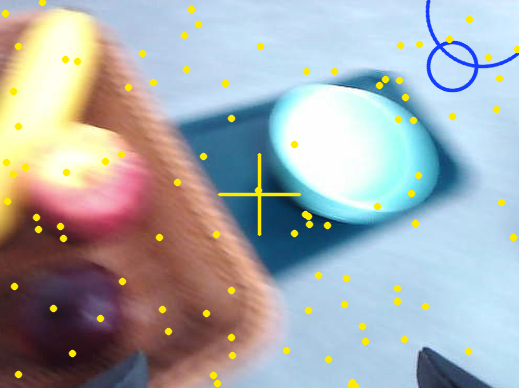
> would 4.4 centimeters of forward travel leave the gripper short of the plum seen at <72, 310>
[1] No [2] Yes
[2]
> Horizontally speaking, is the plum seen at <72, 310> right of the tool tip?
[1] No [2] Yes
[1]
